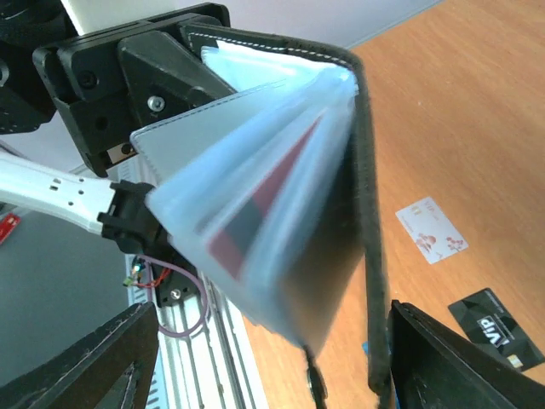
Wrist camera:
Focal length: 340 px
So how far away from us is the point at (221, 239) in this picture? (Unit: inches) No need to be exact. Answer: 3 inches.
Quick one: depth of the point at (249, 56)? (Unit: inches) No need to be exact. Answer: 5 inches.
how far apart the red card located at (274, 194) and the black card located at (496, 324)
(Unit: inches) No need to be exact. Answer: 16 inches.
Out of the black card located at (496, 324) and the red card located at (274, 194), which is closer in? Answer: The red card.
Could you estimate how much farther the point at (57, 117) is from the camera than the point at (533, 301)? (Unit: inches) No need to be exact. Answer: 11 inches.
